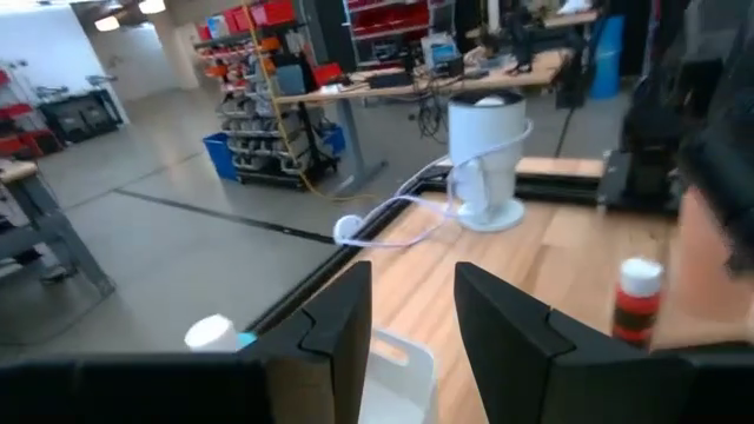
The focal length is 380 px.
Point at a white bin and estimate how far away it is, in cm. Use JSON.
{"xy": [398, 398], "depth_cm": 35.4}
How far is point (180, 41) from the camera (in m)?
5.422
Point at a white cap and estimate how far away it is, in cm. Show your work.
Location: (640, 270)
Edges: (640, 297), (642, 258)
Apparent size = √((642 - 640)² + (297 - 258)²) = 39 px
Real size ≈ 3.2 cm
Depth = focal length × real size / apparent size = 380 × 3.2 / 39 = 31.2 cm
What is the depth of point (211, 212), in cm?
311.2
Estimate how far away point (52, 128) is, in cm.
514.6
